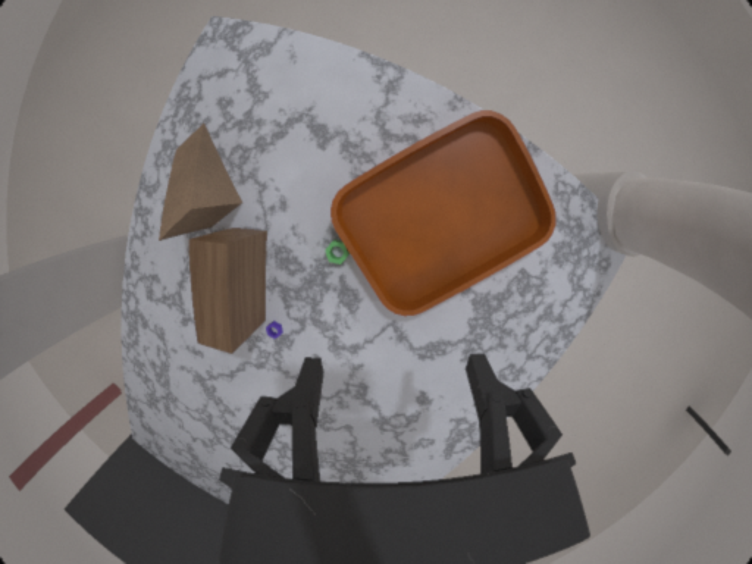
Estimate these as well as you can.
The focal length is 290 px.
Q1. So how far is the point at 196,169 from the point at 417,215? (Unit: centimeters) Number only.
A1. 20.0

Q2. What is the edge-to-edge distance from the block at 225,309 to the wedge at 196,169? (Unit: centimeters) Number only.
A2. 1.5

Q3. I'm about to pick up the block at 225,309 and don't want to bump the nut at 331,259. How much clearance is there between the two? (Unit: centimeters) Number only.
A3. 6.3

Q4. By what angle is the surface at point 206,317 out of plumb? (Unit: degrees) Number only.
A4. 90

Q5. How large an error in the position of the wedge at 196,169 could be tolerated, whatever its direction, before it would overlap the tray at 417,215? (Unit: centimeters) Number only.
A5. 9.8

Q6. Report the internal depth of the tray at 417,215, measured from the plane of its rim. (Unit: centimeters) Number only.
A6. 2.2

